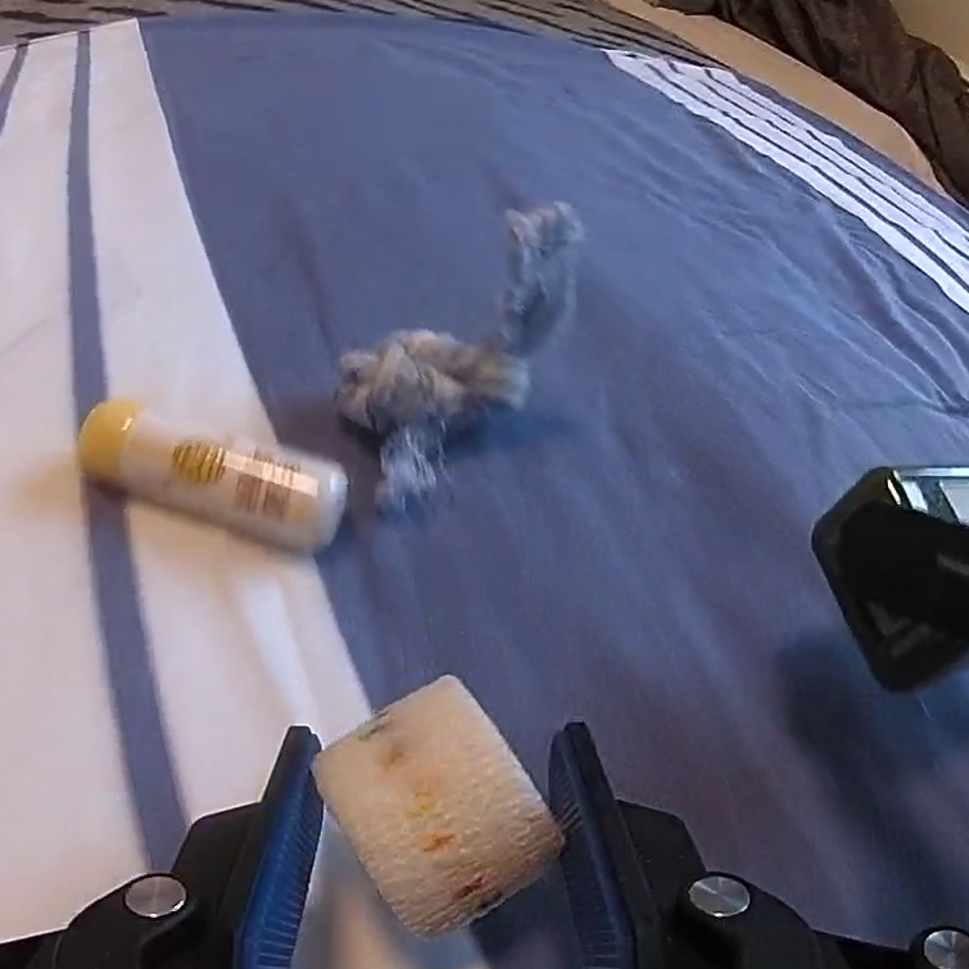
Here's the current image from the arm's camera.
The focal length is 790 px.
Prompt: Looking at the yellow-capped tube located at <216, 481>, how wide is it?
Response: 0.021 m

Prompt: the depth at the white bandage roll located at <437, 824>?
Response: 0.098 m

Prompt: Quick one: is the white bandage roll located at <437, 824> under 0.04 m wide?
Response: Yes

Prompt: Can you measure the yellow-capped tube located at <216, 481> to the striped bedspread located at <697, 263>?
Response: 0.263 m

